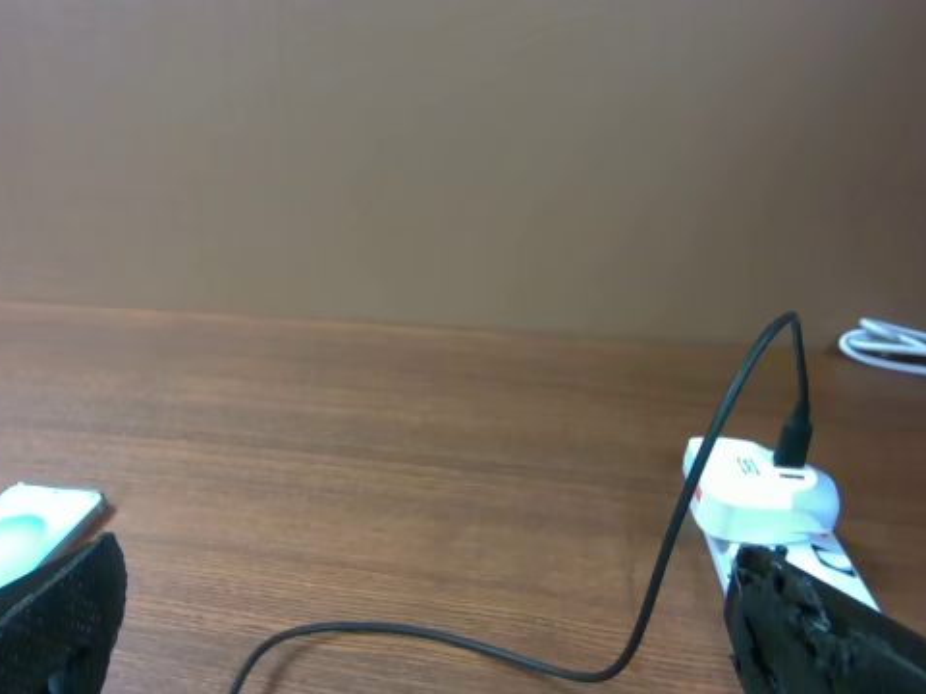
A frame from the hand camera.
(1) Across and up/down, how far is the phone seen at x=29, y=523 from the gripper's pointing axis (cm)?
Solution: left: 23.4, then down: 17.4
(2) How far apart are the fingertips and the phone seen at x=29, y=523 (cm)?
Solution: 36.1
